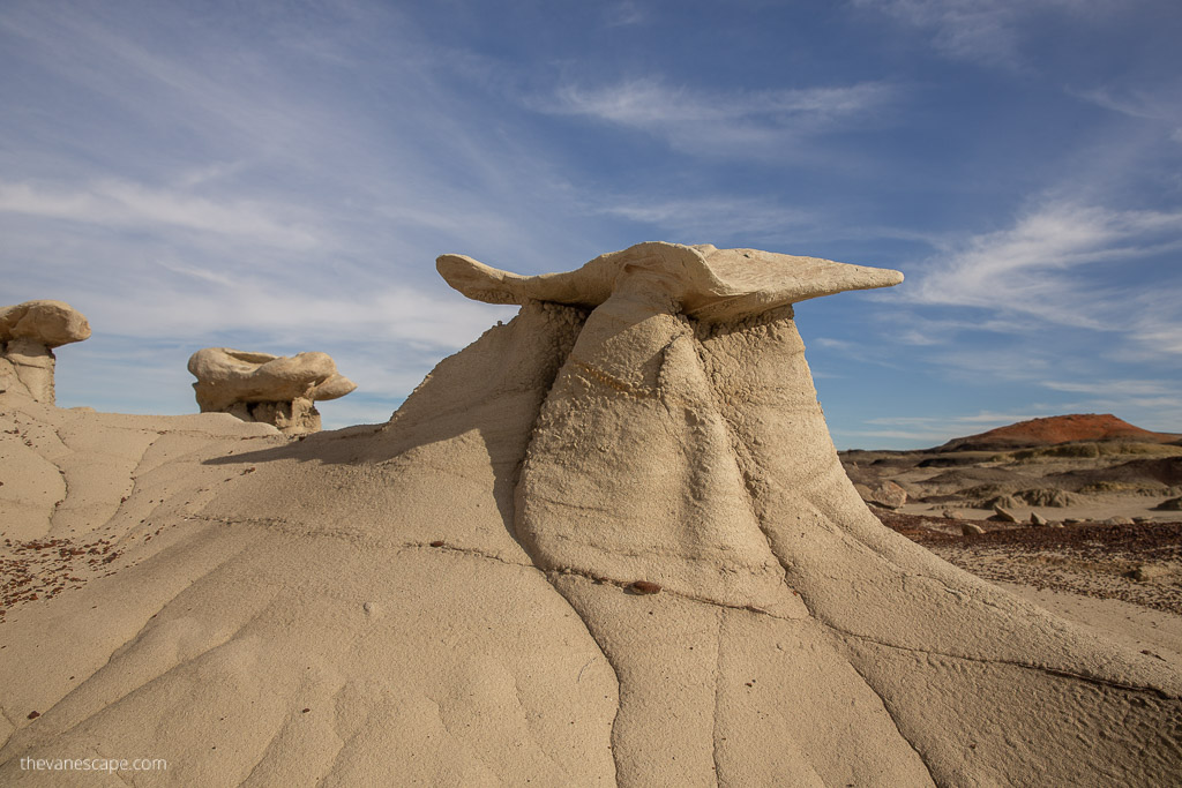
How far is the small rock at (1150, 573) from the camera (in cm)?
605.1
